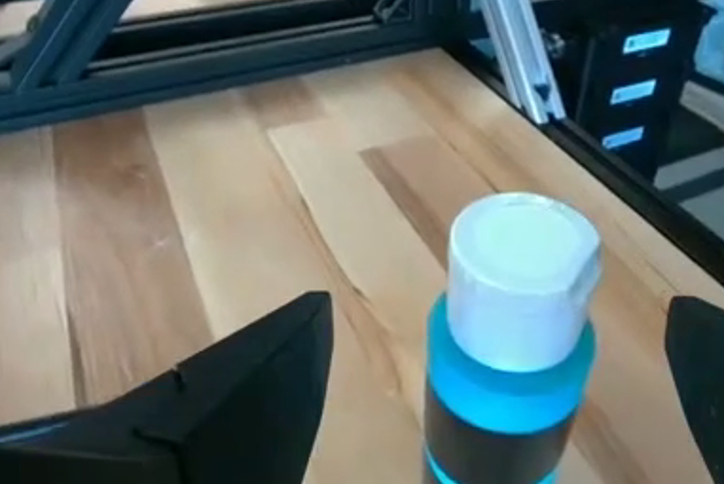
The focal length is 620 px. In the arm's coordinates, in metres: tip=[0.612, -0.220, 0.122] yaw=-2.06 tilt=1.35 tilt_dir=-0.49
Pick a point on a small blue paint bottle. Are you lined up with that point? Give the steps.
Small blue paint bottle: pixel (501, 378)
Spot straight below the gripper: (506, 333)
Gap right in the picture ≈ 0.000 m
Gap up in the picture ≈ -0.001 m
Picture right, in the arm's axes = (cos(yaw), sin(yaw)) = (cos(-2.06), sin(-2.06)) = (-0.470, -0.883)
Picture up, in the arm's axes = (-sin(yaw), cos(yaw)) = (0.883, -0.470)
Move = gap right × picture right + gap up × picture up = 0.000 × (-0.470, -0.883) + (-0.001) × (0.883, -0.470) = (-0.001, 0.000) m
Goal = tip + move = (0.612, -0.220) + (-0.001, 0.000) = (0.611, -0.220) m
Distance to move = √((-0.001)² + 0.000²) = 0.001 m
Lined up (within 0.02 m)? 0.001 < 0.02, so yes
